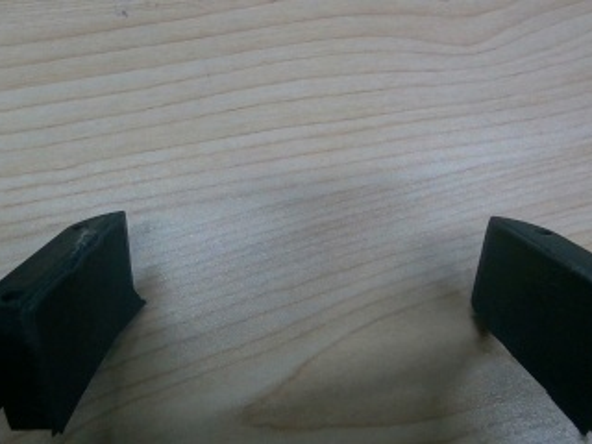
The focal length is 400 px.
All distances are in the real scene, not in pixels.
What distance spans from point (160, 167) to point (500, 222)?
88 millimetres

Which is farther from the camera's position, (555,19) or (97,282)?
(555,19)

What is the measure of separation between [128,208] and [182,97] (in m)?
0.042

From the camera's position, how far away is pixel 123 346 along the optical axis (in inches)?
3.69

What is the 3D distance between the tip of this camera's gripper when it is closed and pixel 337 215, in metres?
0.014

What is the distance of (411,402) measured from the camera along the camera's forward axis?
0.093 m

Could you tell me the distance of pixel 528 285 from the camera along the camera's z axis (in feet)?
0.240

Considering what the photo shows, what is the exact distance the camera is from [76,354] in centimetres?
6.7

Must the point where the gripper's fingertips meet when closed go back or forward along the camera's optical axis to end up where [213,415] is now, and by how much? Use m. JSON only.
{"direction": "back", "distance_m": 0.025}

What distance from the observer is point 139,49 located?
135mm

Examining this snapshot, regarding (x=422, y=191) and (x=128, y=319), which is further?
(x=422, y=191)

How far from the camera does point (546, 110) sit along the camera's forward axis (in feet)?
0.438

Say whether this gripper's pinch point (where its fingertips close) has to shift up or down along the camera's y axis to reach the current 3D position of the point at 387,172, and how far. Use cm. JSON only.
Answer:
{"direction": "up", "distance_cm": 2.2}

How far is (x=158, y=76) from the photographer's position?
0.130 metres

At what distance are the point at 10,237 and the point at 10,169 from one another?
23 millimetres

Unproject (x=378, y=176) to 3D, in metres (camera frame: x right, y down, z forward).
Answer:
(0.024, -0.013, 0.119)

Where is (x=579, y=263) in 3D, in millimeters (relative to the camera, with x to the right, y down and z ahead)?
(44, 6, 65)

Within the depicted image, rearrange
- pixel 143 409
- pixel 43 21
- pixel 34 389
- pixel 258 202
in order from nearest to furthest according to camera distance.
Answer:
pixel 34 389
pixel 143 409
pixel 258 202
pixel 43 21

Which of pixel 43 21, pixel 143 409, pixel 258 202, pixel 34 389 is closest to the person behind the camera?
pixel 34 389

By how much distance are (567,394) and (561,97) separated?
106 mm

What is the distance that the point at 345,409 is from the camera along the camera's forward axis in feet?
0.301

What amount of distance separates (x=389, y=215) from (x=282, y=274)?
3.4 cm

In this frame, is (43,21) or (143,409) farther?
(43,21)

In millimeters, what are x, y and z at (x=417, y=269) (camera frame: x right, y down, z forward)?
(31, 12, 107)

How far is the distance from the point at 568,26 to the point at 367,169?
0.331 feet

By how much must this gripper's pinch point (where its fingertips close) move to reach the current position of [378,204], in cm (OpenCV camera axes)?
(2.2, -1.2, 0.1)

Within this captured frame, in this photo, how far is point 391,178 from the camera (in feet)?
0.389
